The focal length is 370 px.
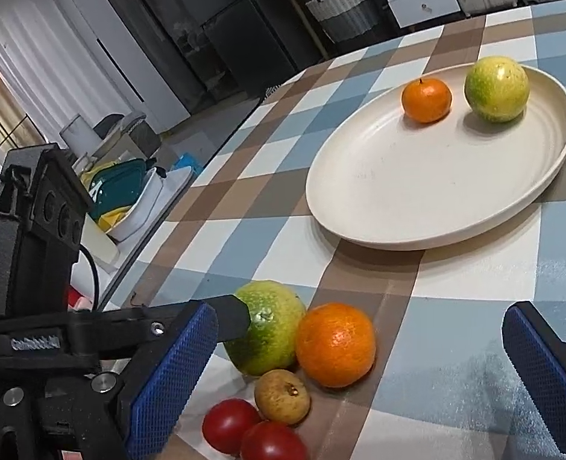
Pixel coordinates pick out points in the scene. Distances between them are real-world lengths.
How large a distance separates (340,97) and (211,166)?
21.6 centimetres

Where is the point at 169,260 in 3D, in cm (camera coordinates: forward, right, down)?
(40.8, -13.0, 3.5)

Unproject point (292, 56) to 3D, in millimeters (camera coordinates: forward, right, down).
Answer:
(2542, 31, -1278)

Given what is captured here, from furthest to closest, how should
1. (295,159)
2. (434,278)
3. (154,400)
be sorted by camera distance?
(295,159) → (434,278) → (154,400)

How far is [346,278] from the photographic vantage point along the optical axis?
9.09 inches

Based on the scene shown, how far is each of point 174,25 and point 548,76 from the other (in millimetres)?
3548

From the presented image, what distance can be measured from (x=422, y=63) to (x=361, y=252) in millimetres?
285

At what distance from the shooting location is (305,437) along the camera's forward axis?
171 mm

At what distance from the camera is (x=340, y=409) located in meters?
0.171

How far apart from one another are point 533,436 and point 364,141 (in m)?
0.266

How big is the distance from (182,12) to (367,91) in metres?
3.150

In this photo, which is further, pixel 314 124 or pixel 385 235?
pixel 314 124

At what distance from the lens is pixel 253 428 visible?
0.160 m

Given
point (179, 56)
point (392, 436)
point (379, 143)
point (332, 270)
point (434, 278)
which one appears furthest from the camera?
point (179, 56)

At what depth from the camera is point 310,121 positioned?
444 millimetres

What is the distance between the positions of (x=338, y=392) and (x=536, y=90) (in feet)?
0.820

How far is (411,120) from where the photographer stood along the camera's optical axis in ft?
0.981

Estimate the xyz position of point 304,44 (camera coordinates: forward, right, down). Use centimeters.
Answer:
(258.5, 11.9, -140.6)

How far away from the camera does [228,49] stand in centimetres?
275.4

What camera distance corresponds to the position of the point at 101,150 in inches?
57.73

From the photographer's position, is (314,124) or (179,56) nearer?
(314,124)

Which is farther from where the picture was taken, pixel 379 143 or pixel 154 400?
pixel 379 143

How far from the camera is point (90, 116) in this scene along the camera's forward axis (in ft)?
11.499
